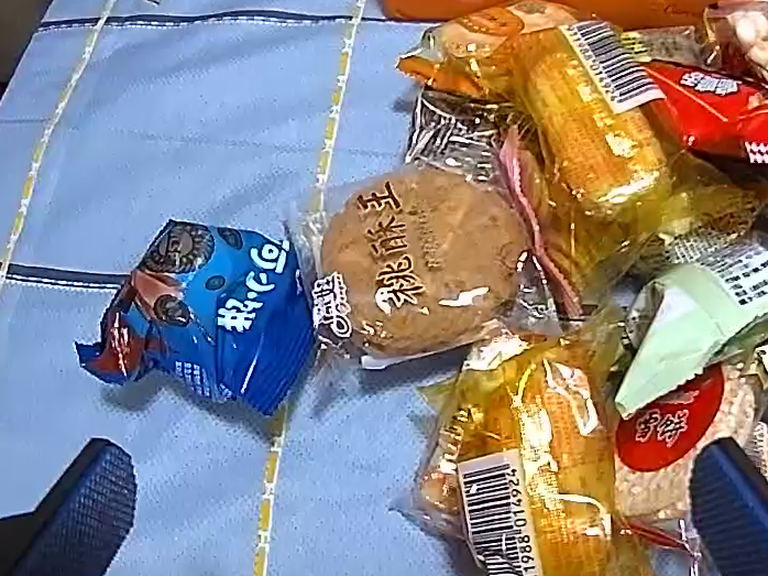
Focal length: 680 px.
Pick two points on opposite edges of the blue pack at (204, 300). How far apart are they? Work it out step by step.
Real size: about 6.4 cm
Endpoints: (187, 386), (219, 226)
Size in the image = sqrt((219 - 187)^2 + (386 - 226)^2) = 163 px
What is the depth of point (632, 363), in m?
0.207
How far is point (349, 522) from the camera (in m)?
0.257
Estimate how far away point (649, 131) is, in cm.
23.6
